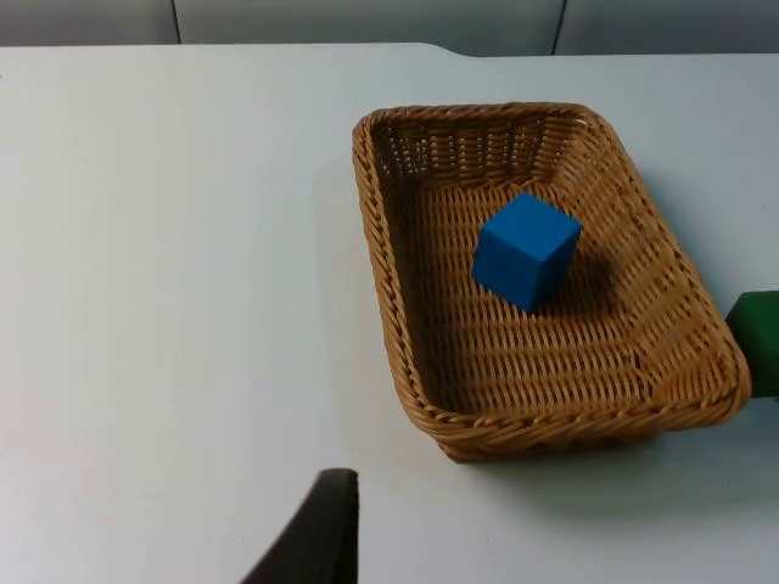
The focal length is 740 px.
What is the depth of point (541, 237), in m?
0.488
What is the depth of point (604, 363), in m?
0.489
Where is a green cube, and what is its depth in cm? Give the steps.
Position in the image: (752, 319)
Edge pixels: (752, 292), (752, 396)
Size in the image = 396 − 292 = 104 px
True size ≈ 6.7 cm
Distance = focal length × true size ÷ size in the image = 740 × 6.7 ÷ 104 = 47.7 cm
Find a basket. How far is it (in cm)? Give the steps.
Position in the image: (628, 358)
Edge pixels: (379, 299), (677, 244)
Size in the image = √((677 − 379)² + (299 − 244)²) = 303 px
True size ≈ 19.7 cm
Distance = focal length × true size ÷ size in the image = 740 × 19.7 ÷ 303 = 48.1 cm
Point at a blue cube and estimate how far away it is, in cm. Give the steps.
Position in the image: (526, 246)
Edge pixels: (499, 294), (548, 206)
Size in the image = √((548 − 499)² + (294 − 206)²) = 101 px
True size ≈ 6.8 cm
Distance = focal length × true size ÷ size in the image = 740 × 6.8 ÷ 101 = 49.8 cm
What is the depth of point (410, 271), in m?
0.536
